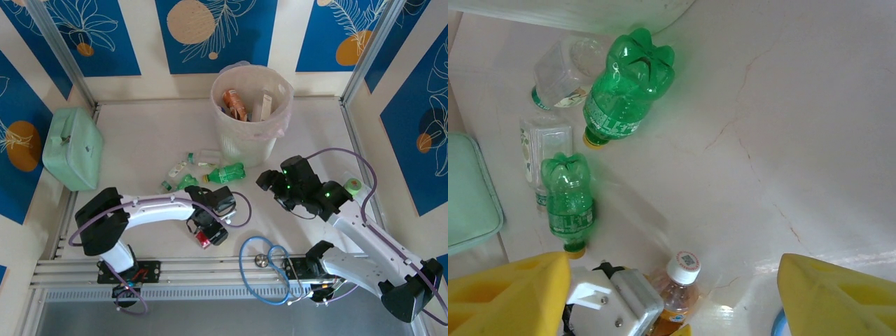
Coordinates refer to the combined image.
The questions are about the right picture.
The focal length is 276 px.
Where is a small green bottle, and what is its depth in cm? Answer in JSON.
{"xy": [568, 200], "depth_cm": 35.2}
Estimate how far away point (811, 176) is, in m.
0.216
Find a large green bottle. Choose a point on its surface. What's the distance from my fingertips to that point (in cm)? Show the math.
Where the fingertips would meet: at (674, 266), depth ≈ 9.4 cm
Large green bottle: at (626, 87), depth ≈ 23.9 cm
Ahead = object depth - fingertip depth = 23.9 - 9.4 = 14.5 cm
Right of the fingertips ≈ -4.0 cm
Down from the fingertips ≈ -10.4 cm
Total distance = √(ahead² + right² + down²) = √(14.5² + (-4.0)² + (-10.4)²) = 18.3 cm
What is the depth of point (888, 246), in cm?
19.3
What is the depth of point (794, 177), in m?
0.224
